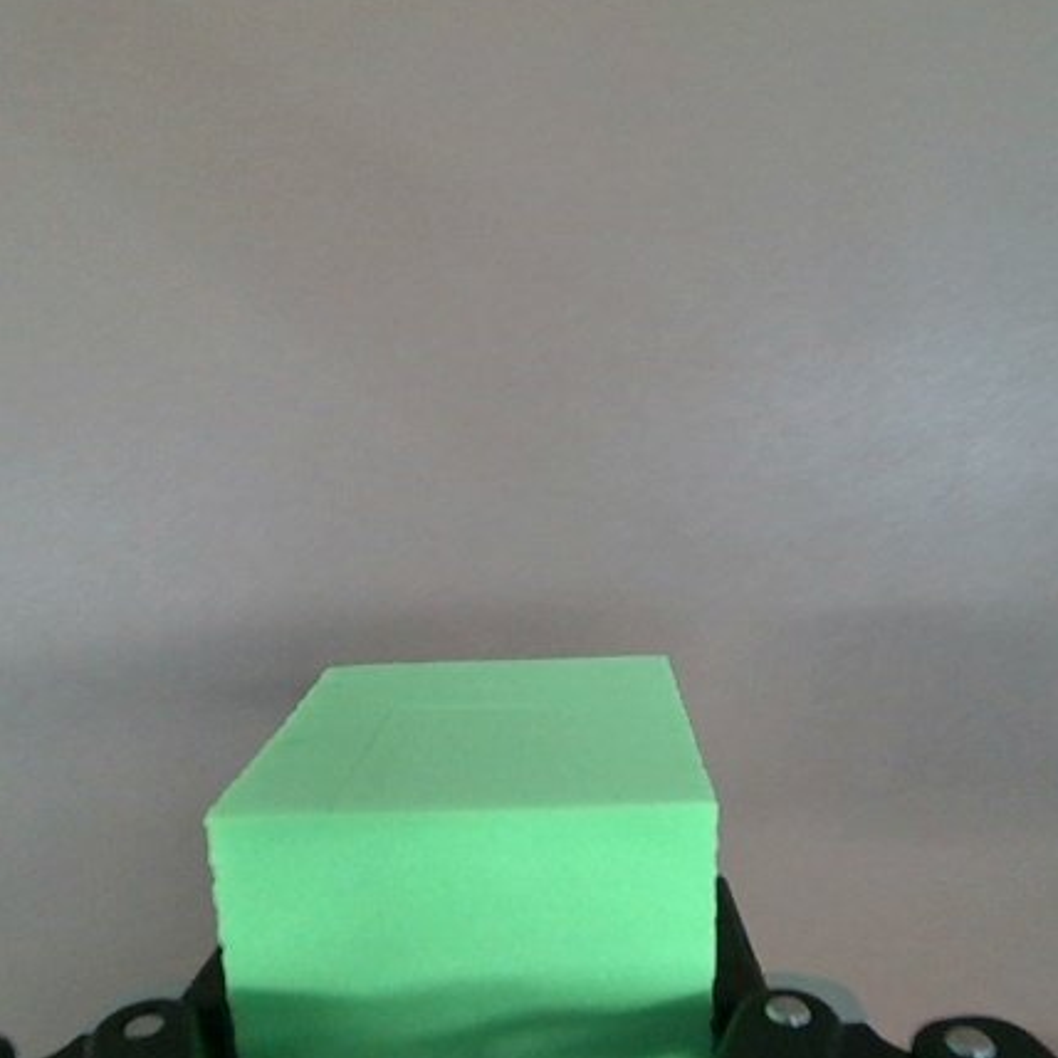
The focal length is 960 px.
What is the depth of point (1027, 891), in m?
0.308
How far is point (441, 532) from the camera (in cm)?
32.1
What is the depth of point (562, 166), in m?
0.316
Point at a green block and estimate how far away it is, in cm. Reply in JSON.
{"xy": [465, 851], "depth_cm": 11.4}
